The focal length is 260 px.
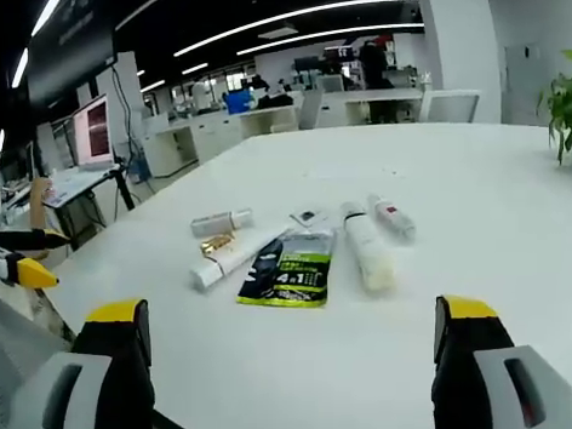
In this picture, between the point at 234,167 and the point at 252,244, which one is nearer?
the point at 252,244

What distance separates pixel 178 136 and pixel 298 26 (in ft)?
12.691

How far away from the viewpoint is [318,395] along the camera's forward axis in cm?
19.0

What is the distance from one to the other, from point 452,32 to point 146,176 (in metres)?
4.694

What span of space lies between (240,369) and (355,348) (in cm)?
11.8

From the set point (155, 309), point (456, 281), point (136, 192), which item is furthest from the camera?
point (136, 192)

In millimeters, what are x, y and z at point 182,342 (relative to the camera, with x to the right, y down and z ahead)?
(-124, 157, 265)

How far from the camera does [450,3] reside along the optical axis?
1511 mm

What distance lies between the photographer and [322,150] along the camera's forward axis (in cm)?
83.5

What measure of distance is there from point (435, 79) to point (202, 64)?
499.7cm

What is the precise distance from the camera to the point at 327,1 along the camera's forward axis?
3.516 m

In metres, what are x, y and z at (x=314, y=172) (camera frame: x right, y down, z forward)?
(0.075, -0.111, 0.671)

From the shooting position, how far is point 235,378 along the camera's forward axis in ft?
0.714

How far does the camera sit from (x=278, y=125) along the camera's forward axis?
283.3 centimetres

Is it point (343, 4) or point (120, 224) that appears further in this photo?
point (343, 4)

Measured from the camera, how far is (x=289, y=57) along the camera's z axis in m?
5.160

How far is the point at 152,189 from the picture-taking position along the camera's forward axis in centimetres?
330.7

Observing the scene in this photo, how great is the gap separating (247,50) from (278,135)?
16.976 feet

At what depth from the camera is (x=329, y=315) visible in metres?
0.273

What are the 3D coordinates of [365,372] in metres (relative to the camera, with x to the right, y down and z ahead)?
(0.072, 0.151, 0.200)

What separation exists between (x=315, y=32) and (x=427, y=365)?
6409 mm

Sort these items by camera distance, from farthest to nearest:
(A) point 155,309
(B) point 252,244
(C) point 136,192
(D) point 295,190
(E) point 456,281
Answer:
(C) point 136,192
(D) point 295,190
(B) point 252,244
(A) point 155,309
(E) point 456,281
